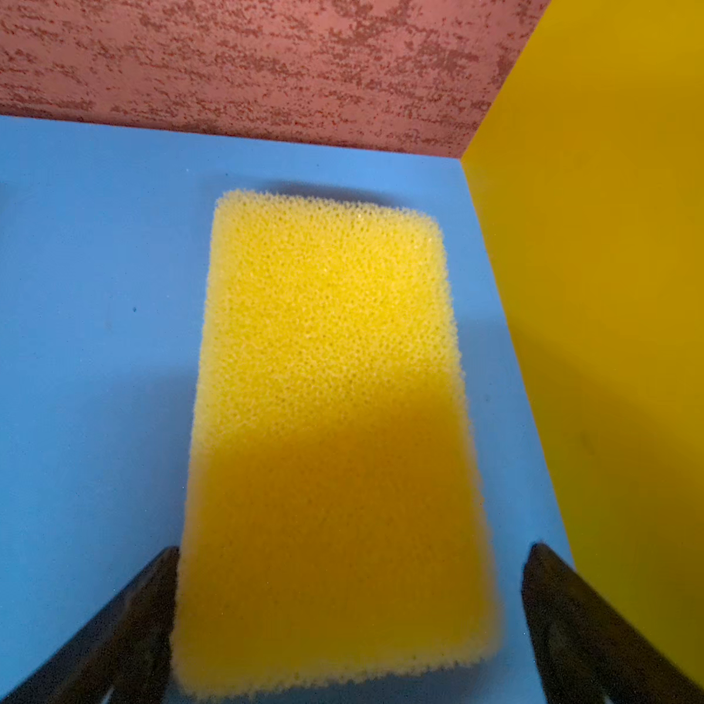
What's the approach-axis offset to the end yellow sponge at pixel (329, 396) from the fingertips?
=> around 1.8 cm
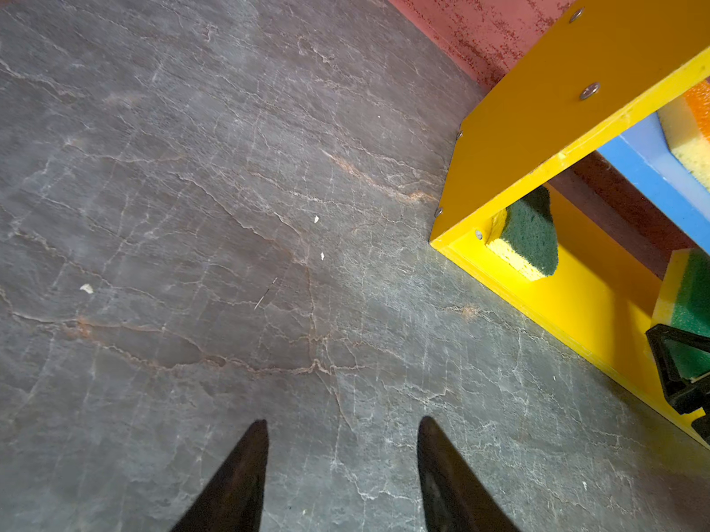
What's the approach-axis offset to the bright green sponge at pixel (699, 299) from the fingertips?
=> around 18.5 cm
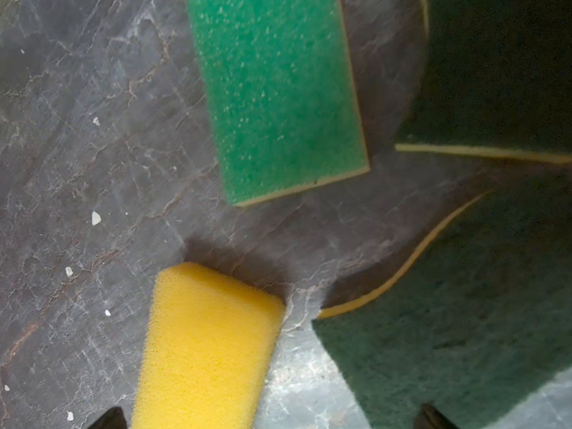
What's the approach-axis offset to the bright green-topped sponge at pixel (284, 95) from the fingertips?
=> around 8.5 cm
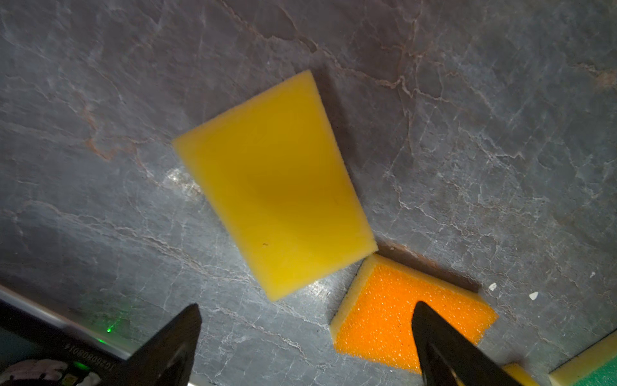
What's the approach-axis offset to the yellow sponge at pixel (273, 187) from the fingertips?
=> around 3.7 cm
